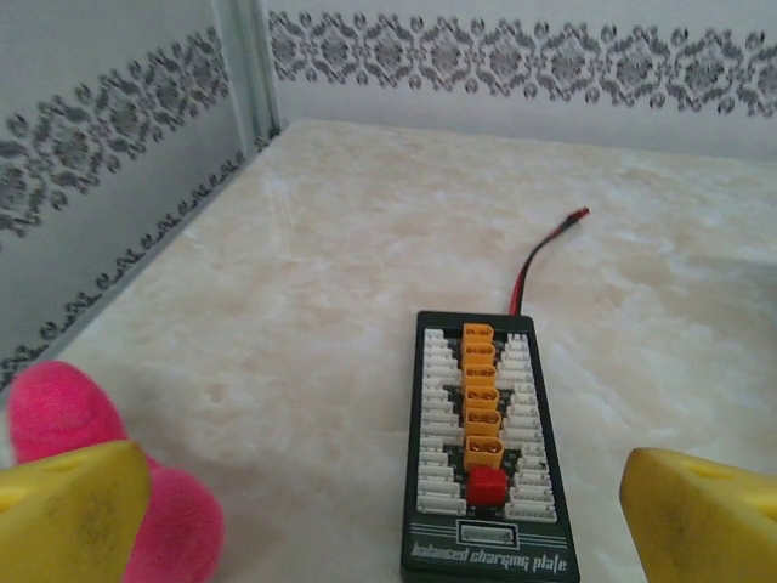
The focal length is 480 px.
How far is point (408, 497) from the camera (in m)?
0.201
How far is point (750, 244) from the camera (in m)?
0.354
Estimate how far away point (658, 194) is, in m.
0.410
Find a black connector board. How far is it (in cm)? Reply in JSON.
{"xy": [487, 516], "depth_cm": 19.6}
